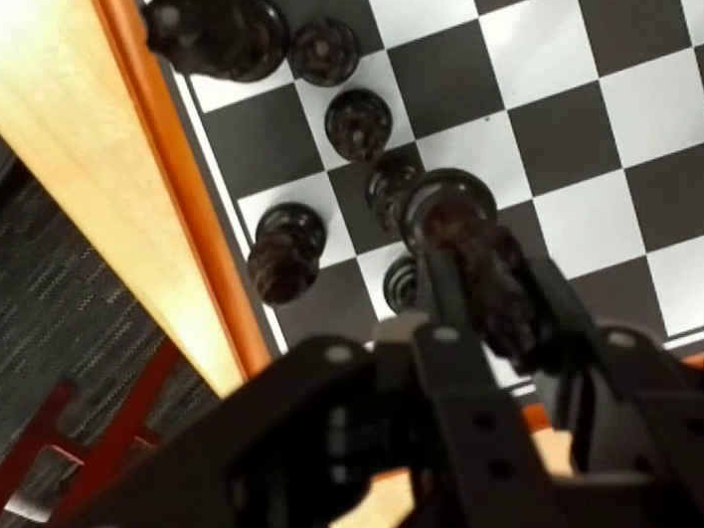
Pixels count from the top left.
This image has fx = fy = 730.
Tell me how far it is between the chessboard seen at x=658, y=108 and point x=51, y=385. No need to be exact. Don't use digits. one hundred forty centimetres
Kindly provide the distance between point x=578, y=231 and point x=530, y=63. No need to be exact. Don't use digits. seven centimetres
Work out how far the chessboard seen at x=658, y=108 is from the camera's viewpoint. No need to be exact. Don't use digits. thirty centimetres
